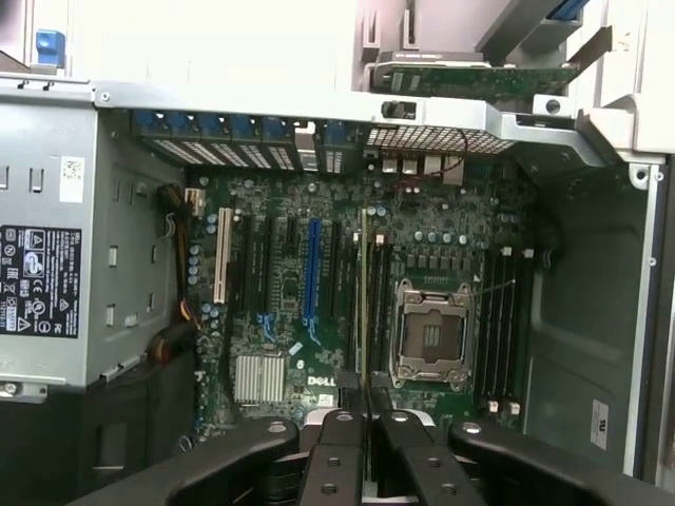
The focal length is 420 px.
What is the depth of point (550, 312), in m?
0.362
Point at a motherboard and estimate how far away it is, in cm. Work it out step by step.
Location: (378, 234)
Opposite edges: (193, 302), (524, 288)
Size in pixels = sqrt((524 - 193)^2 + (302 - 288)^2) = 331 px
Physical size ≈ 30.7 cm
Distance = focal length * physical size / size in pixels = 420 * 30.7 / 331 = 39.0 cm
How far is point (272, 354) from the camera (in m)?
0.385
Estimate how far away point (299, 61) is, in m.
0.400
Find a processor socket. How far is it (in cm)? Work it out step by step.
Location: (435, 322)
Opposite edges: (428, 380), (437, 292)
Size in pixels = sqrt((437 - 428)^2 + (380 - 292)^2) = 88 px
Physical size ≈ 8.3 cm
Distance = focal length * physical size / size in pixels = 420 * 8.3 / 88 = 39.6 cm
